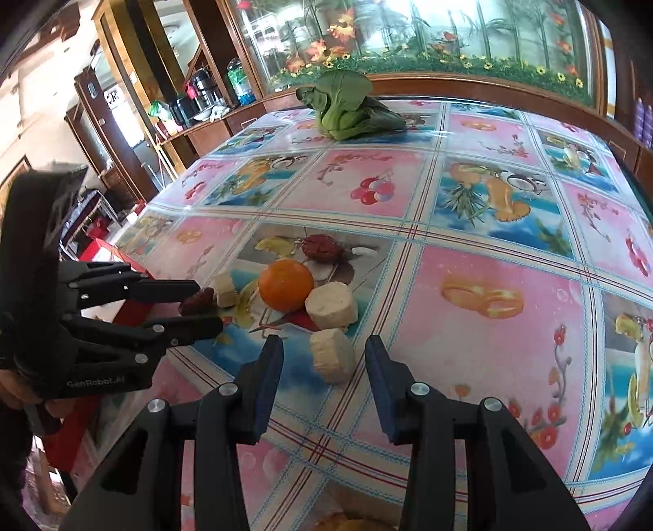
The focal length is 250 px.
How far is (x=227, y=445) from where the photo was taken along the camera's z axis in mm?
52

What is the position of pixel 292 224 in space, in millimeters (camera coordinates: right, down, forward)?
(-27, -44, 212)

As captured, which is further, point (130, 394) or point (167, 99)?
point (167, 99)

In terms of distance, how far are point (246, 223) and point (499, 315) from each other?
222mm

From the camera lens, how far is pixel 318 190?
0.775 ft

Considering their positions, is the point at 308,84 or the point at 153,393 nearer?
the point at 153,393

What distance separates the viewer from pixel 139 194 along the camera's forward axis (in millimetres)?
2727

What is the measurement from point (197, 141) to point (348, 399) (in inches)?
70.16

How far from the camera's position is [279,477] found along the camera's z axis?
0.093 meters

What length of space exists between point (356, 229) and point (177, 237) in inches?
8.48

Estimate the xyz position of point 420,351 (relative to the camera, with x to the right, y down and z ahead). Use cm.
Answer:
(4.9, 3.8, 11.8)

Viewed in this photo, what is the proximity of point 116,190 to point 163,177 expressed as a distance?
215.7cm

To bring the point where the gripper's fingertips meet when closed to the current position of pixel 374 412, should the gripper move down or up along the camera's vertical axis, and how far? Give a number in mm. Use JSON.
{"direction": "down", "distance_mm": 28}

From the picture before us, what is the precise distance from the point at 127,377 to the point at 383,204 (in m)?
0.210

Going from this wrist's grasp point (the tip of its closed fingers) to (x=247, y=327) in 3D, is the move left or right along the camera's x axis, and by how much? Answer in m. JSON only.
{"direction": "left", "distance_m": 0.050}

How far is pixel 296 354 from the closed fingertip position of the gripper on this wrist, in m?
0.019

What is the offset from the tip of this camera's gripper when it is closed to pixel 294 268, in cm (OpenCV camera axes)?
(-1.8, -4.1, 1.5)

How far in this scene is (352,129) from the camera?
29.4 centimetres

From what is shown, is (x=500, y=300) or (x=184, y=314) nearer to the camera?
(x=500, y=300)

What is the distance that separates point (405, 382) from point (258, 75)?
154.7cm

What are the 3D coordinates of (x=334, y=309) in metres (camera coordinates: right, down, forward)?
(0.005, 0.017, 0.130)

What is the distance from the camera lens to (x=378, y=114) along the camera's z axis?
262 millimetres

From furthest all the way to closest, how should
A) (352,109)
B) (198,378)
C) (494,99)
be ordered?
(494,99), (352,109), (198,378)

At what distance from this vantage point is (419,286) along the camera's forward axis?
0.142 meters

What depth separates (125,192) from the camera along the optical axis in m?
2.767

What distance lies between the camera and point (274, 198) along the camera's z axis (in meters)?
0.250

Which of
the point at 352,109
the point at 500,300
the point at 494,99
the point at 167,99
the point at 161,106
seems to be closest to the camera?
the point at 500,300
